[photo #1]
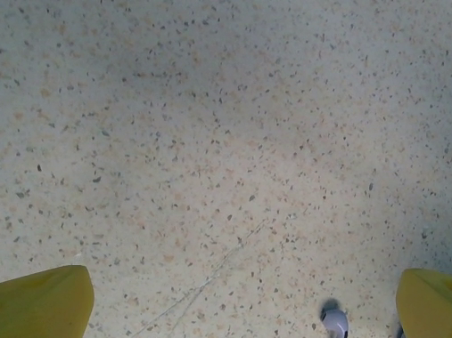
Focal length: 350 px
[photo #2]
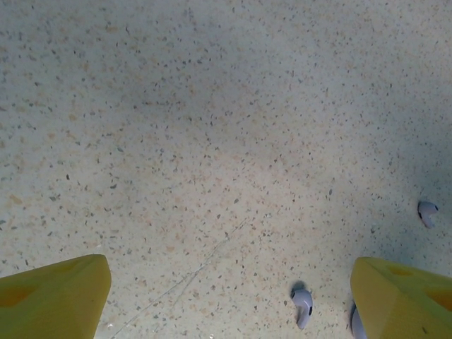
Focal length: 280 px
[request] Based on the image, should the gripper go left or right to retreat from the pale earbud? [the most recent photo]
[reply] left
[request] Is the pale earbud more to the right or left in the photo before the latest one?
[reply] right
